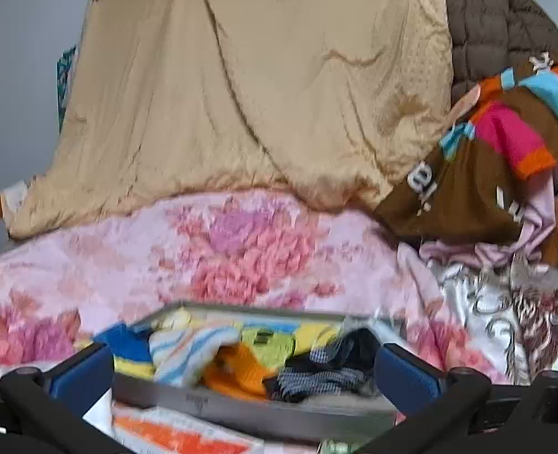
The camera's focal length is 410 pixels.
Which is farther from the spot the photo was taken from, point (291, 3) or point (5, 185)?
point (5, 185)

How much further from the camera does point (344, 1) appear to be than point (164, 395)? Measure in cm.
Roughly 76.1 cm.

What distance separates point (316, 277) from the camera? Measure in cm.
Somewhere near 72.4 cm.

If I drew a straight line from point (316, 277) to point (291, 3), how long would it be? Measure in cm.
~90.7 cm

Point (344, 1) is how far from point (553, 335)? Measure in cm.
~112.2 cm

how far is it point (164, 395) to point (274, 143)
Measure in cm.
Straight line: 74.0 cm.

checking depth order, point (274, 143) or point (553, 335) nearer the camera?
Going with point (553, 335).

